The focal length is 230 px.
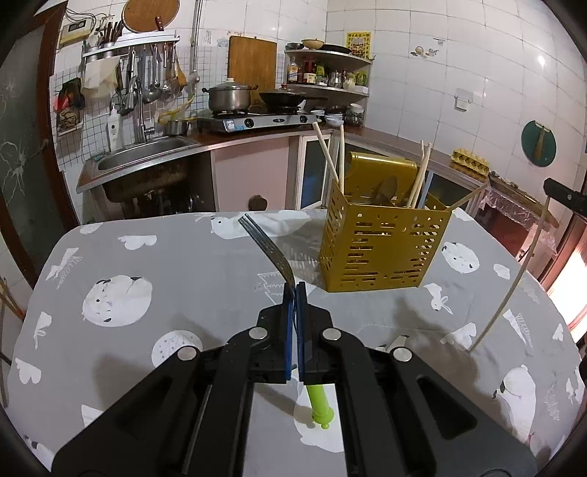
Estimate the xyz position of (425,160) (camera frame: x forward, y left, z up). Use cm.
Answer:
(28.4, -19.7, 10.9)

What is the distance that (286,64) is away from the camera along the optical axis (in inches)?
60.09

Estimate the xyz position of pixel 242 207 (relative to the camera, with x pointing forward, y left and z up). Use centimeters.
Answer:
(129.2, 29.6, 15.2)

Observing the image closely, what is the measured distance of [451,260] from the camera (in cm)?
35.8

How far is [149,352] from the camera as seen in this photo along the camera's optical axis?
0.618 ft

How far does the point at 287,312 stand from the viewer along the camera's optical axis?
9.6 centimetres

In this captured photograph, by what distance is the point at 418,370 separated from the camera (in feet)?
0.18

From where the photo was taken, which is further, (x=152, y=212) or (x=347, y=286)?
(x=152, y=212)

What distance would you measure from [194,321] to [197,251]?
126 millimetres

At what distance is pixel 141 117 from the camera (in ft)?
3.14

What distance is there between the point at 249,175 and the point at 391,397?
4.107ft

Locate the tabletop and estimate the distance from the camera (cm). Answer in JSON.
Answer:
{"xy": [183, 264], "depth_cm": 30.6}

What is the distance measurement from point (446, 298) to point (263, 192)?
1214mm

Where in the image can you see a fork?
[270,250]

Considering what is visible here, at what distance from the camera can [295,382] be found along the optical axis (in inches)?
7.49

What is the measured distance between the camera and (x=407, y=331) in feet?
0.80

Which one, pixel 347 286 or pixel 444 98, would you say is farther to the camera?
pixel 444 98

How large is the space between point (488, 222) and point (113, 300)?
201.0cm

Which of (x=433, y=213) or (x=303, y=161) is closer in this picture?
(x=433, y=213)
